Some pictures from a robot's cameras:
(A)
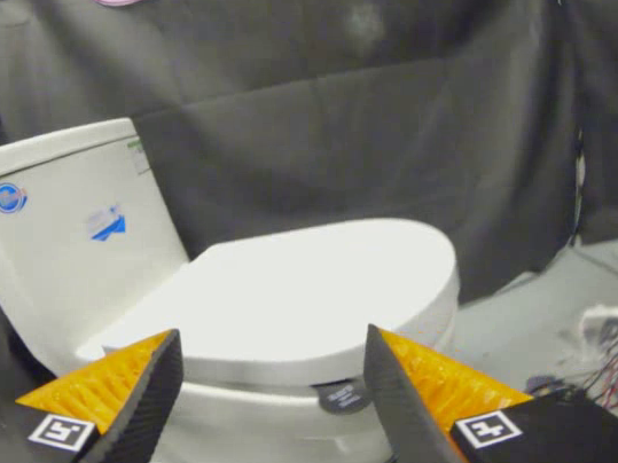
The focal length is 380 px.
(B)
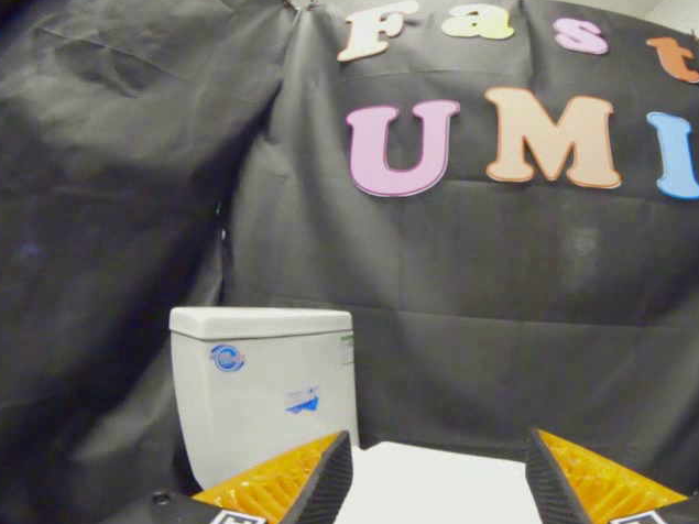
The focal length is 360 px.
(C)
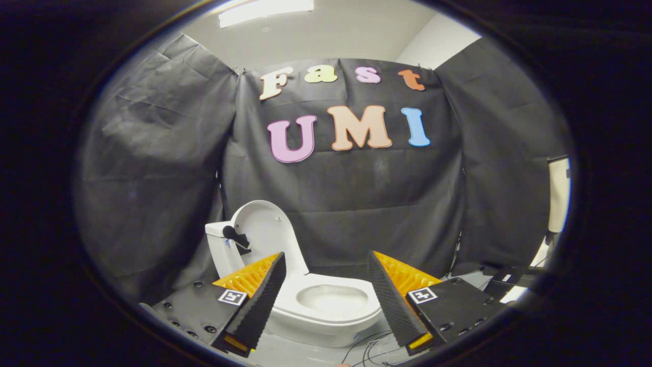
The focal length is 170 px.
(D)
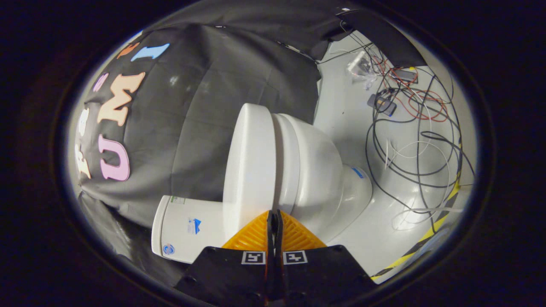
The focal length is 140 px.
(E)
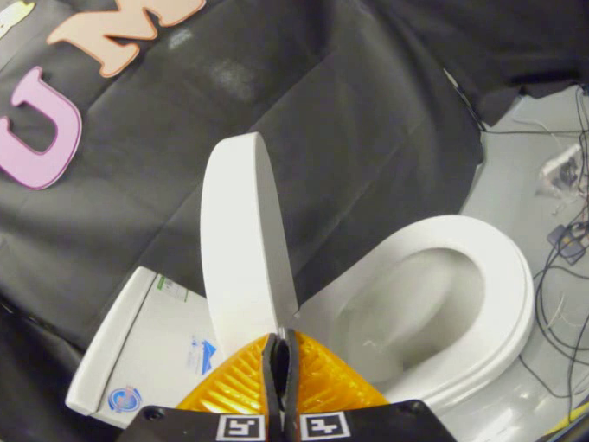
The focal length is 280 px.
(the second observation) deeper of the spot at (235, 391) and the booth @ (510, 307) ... the booth @ (510, 307)
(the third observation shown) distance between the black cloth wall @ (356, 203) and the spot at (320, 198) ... 20 cm
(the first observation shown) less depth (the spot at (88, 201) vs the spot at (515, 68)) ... the spot at (88, 201)
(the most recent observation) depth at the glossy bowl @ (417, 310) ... 42 cm
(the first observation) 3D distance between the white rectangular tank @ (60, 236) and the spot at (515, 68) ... 106 cm
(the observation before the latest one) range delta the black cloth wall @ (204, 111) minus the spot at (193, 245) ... 28 cm
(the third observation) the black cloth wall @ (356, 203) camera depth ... 89 cm
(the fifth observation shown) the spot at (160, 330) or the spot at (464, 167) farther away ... the spot at (464, 167)
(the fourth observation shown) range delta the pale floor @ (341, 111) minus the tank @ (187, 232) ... 26 cm
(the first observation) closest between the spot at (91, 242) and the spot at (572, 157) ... the spot at (91, 242)
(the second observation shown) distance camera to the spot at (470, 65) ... 83 cm
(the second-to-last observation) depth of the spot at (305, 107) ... 78 cm
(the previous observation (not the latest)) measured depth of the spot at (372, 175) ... 41 cm
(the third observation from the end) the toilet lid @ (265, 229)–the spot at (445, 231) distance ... 105 cm
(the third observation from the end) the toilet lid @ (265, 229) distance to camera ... 62 cm
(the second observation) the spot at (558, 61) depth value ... 76 cm
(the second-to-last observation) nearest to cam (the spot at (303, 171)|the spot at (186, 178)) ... the spot at (303, 171)
